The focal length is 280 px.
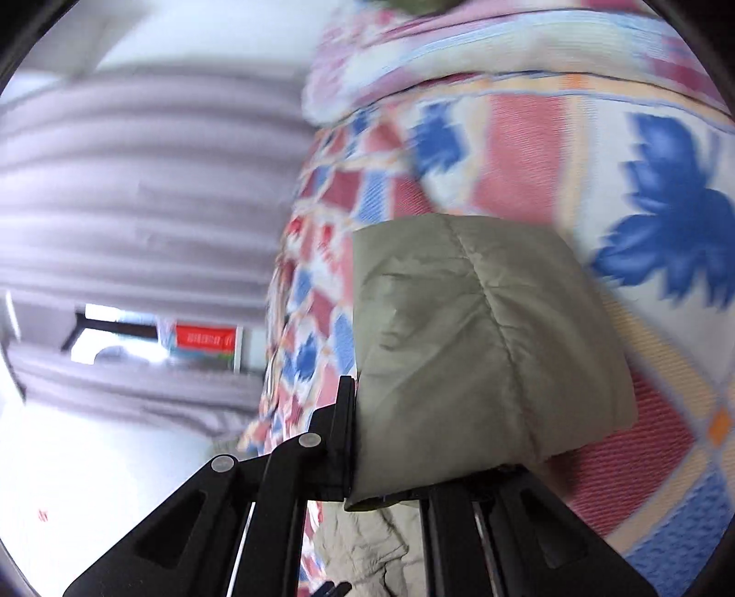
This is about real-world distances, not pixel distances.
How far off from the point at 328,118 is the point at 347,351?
2.288 ft

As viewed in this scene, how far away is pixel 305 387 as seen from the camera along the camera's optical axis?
751 mm

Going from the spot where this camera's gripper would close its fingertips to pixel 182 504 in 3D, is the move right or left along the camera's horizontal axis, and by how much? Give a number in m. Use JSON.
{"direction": "left", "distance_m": 0.044}

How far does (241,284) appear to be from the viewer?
1.036m

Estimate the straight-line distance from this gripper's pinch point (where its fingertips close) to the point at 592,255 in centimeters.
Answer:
19.4

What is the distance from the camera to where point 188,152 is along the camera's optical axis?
0.788 meters

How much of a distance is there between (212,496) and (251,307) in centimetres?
111.9

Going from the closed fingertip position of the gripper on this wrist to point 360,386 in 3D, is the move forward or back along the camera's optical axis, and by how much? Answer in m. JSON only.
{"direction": "back", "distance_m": 0.030}

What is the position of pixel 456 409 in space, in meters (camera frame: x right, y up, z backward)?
(0.029, -0.028, -0.077)

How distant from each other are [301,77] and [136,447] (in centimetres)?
197.0

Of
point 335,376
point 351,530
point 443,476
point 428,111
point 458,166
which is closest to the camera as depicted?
point 443,476

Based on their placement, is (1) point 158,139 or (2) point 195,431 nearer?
(1) point 158,139

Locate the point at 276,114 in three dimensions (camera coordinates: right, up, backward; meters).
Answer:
(-0.296, 0.714, -0.795)

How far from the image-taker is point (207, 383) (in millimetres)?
1275

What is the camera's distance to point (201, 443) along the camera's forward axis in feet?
4.414

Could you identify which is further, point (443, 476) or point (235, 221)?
point (235, 221)

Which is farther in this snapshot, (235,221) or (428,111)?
(235,221)

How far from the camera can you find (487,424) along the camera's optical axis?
0.071m

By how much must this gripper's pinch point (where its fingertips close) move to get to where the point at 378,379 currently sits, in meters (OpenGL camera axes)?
(0.005, 0.014, 0.034)

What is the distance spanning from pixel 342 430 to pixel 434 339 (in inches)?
1.70

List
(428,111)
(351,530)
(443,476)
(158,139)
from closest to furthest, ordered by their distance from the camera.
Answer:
(443,476), (428,111), (351,530), (158,139)

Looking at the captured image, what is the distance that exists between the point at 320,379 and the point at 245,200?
0.702 metres

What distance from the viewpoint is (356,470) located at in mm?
72

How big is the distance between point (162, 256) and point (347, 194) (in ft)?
2.698

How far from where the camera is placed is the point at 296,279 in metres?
0.868

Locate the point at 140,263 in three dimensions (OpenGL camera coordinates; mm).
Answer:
(-896, 208, -891)

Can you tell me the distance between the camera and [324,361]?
26.19 inches
